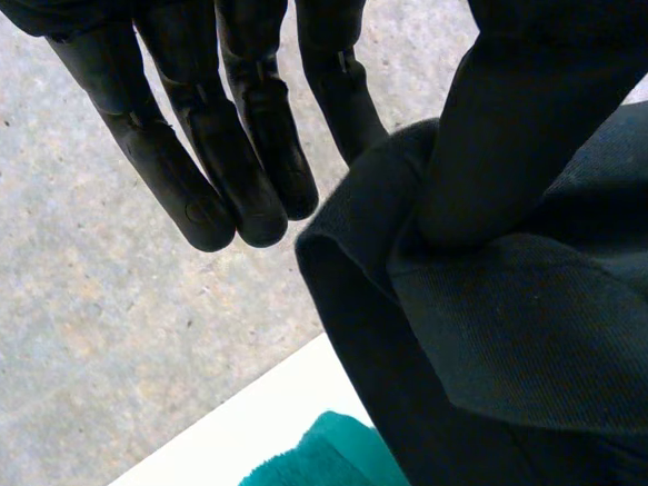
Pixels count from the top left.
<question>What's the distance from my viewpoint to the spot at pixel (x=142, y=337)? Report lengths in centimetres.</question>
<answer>Approx. 49.4 cm.</answer>
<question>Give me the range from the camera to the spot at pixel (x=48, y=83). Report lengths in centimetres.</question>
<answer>Approx. 45.9 cm.</answer>
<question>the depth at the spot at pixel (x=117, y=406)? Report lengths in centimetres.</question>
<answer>Approx. 48.8 cm.</answer>
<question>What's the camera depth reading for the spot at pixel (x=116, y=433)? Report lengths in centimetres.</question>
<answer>Approx. 48.8 cm.</answer>
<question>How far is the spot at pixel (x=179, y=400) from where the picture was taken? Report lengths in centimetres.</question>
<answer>Approx. 50.7 cm.</answer>
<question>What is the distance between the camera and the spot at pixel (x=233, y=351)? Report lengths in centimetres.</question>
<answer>Approx. 52.5 cm.</answer>
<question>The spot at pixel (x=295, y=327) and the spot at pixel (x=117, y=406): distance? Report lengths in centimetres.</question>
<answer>Approx. 22.4 cm.</answer>
